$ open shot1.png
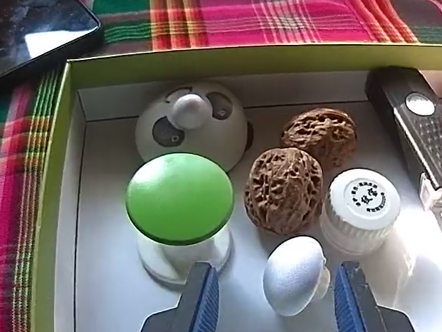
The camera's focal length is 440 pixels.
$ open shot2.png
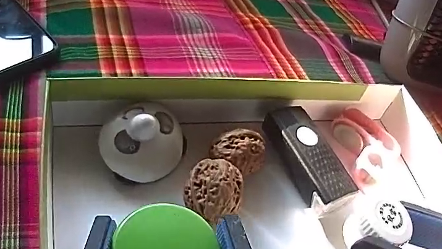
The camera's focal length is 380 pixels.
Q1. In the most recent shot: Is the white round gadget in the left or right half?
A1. Left

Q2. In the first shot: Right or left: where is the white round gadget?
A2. Right

